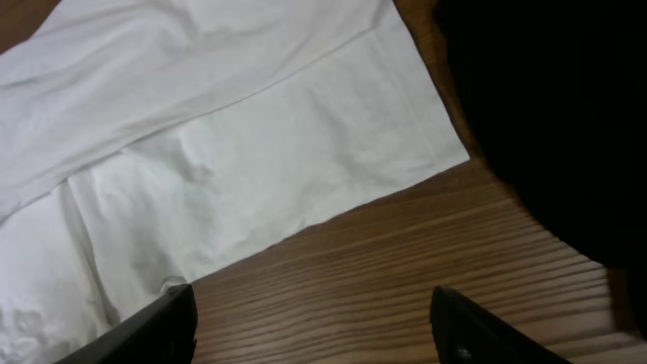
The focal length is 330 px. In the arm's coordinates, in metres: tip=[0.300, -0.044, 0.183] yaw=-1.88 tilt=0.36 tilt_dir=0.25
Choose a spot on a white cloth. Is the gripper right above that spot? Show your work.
White cloth: at (327, 132)
Going straight down, the gripper lands at: (364, 193)
Offset right in the image ≈ -0.034 m
Offset up in the image ≈ 0.052 m
Image right, in the arm's axes = (cos(yaw), sin(yaw)) = (cos(-1.88), sin(-1.88)) = (-0.304, -0.953)
Image up, in the arm's axes = (-sin(yaw), cos(yaw)) = (0.953, -0.304)
Move = offset right × image right + offset up × image up = -0.034 × (-0.304, -0.953) + 0.052 × (0.953, -0.304) = (0.060, 0.017) m
New position = tip + move = (0.300, -0.044) + (0.060, 0.017) = (0.360, -0.027) m
Distance to move = √(0.060² + 0.017²) = 0.062 m
Lined up (within 0.02 m)? 0.062 ≥ 0.02, so no
